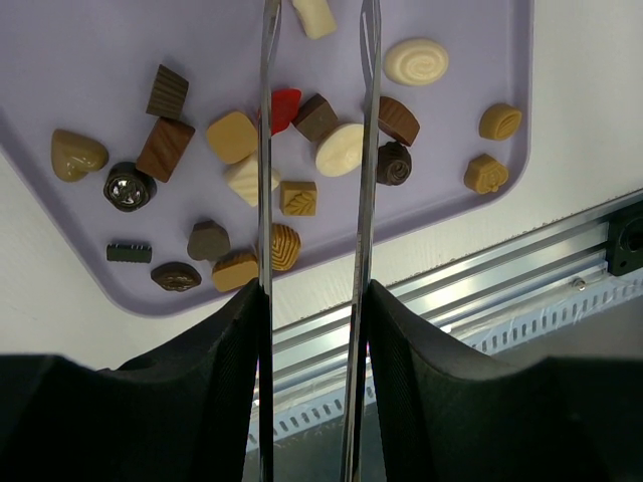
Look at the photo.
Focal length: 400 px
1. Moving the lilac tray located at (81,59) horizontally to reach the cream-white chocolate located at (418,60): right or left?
right
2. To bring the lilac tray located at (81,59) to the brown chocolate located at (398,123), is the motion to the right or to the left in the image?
right
